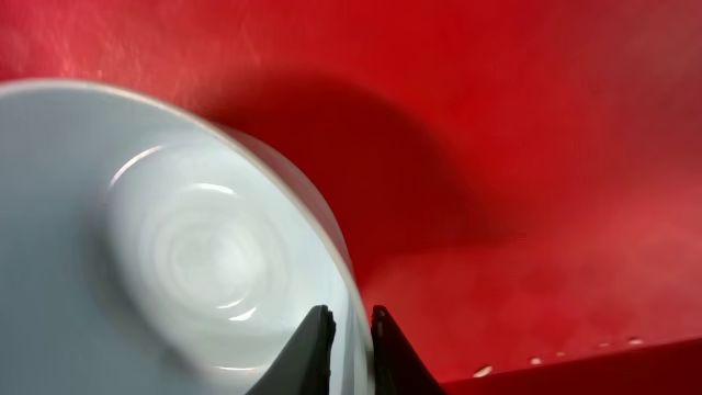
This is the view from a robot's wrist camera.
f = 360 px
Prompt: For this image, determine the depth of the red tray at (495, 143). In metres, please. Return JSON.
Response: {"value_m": 0.105}

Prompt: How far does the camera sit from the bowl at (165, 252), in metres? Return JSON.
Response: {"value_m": 0.125}

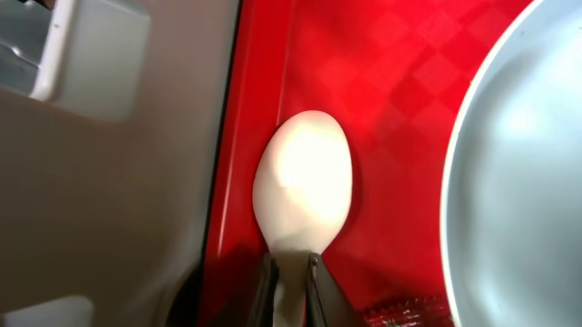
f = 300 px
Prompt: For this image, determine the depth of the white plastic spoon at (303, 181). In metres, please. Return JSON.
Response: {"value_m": 0.096}

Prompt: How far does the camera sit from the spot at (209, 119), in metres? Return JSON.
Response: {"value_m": 0.098}

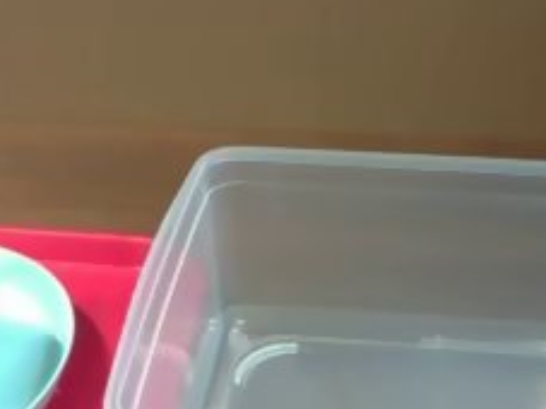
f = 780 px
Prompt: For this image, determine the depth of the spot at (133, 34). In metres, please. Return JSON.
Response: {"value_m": 0.601}

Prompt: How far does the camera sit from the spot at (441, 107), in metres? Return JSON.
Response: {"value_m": 0.616}

